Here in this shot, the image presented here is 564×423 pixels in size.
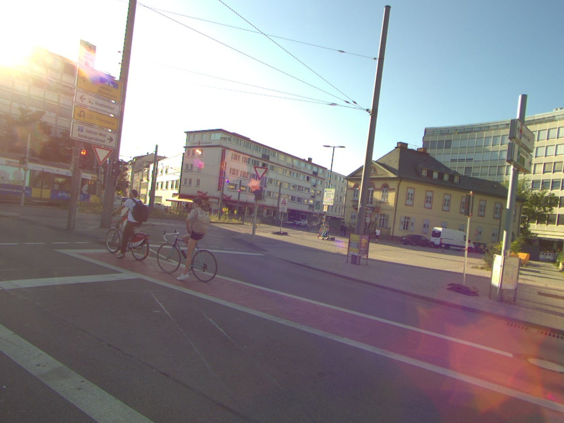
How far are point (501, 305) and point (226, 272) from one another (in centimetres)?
761

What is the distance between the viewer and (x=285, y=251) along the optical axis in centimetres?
1738

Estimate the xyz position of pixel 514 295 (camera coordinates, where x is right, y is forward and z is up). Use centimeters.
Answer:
(758, 1133, -263)

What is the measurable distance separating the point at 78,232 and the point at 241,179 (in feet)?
189

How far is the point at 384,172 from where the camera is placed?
172ft

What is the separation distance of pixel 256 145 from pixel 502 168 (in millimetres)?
53261

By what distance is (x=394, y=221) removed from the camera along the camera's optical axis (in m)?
50.7

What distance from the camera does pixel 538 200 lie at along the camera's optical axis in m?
59.6

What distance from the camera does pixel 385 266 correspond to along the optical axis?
15509 mm

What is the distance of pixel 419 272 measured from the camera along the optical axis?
1472 centimetres

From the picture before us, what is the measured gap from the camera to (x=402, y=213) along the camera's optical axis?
5115cm

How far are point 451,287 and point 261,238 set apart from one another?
48.1ft

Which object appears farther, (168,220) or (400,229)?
(400,229)

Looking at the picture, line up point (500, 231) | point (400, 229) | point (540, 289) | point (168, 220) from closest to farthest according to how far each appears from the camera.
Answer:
point (540, 289)
point (168, 220)
point (400, 229)
point (500, 231)

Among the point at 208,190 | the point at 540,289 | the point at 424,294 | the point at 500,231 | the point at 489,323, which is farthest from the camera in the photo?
the point at 208,190

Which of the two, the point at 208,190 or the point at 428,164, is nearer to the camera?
the point at 428,164

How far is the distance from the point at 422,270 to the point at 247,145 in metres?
60.0

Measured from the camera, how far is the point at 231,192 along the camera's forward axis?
68.6 metres

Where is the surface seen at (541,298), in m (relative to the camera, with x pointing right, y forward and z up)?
(8.47, 11.33, -2.73)

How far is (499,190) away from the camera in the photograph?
58.8 metres

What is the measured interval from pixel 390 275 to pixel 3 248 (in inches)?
454

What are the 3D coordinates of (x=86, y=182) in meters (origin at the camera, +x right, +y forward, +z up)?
(-17.11, 30.39, 2.42)

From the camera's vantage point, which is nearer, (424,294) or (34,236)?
(424,294)
